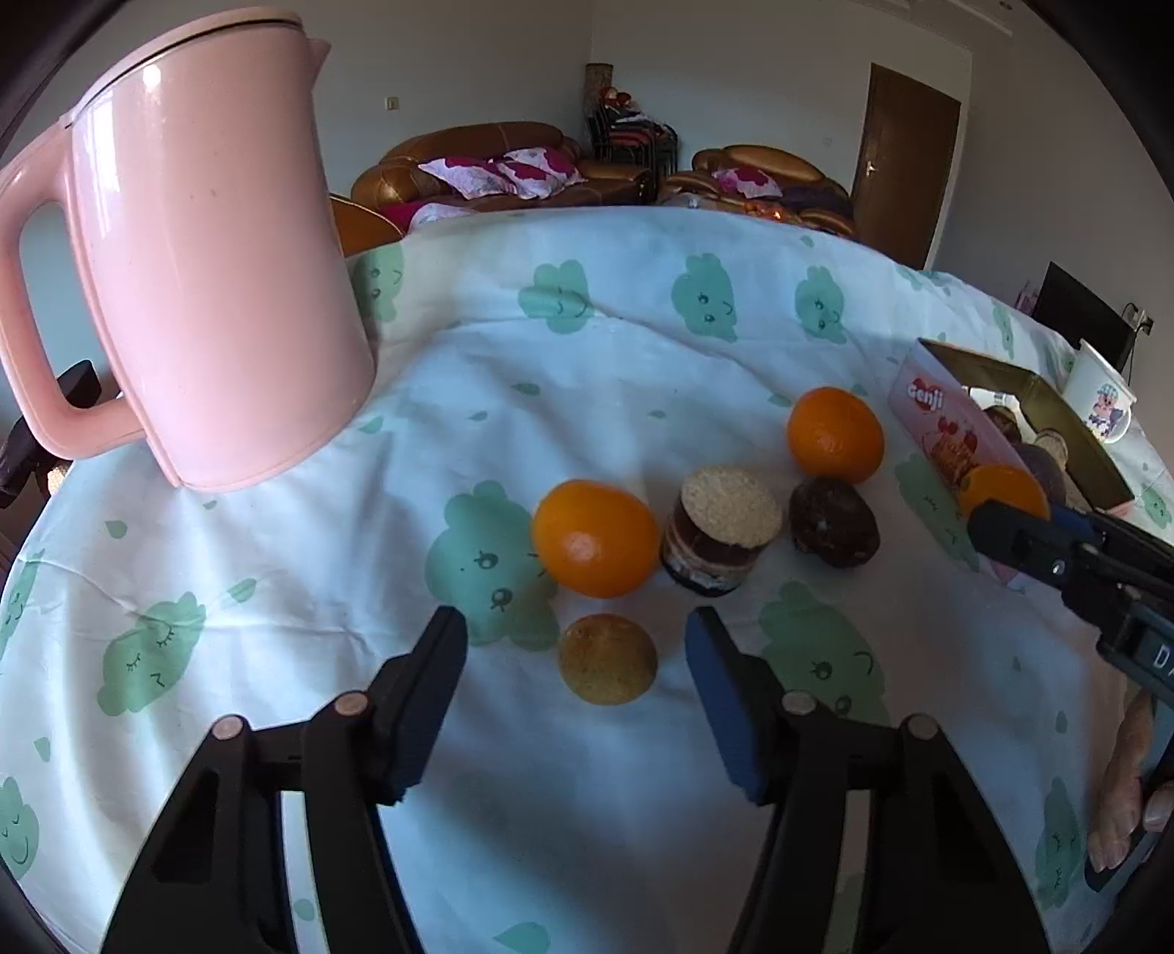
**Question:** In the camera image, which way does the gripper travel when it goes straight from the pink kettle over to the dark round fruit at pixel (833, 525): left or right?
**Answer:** right

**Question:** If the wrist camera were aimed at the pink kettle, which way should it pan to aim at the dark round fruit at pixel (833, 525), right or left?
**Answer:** right

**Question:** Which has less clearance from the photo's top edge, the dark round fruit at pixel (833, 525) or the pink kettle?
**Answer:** the pink kettle

